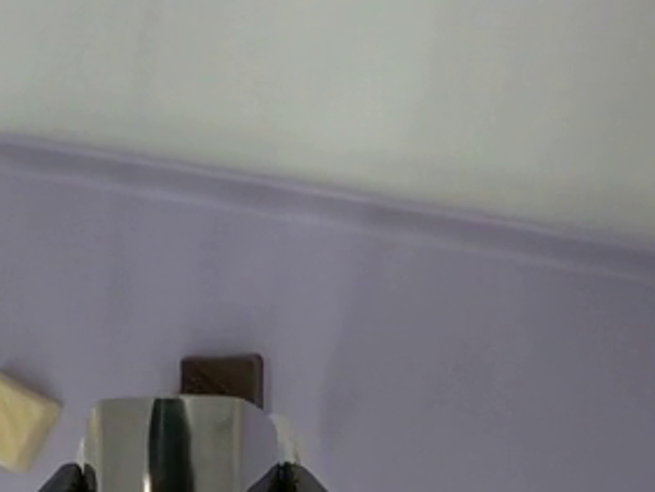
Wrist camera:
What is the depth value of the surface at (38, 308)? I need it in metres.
0.294 m
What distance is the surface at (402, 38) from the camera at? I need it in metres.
0.321 m
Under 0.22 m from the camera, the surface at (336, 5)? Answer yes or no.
No
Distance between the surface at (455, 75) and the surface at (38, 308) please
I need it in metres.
0.158 m
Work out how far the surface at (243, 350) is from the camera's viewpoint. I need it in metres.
0.293 m
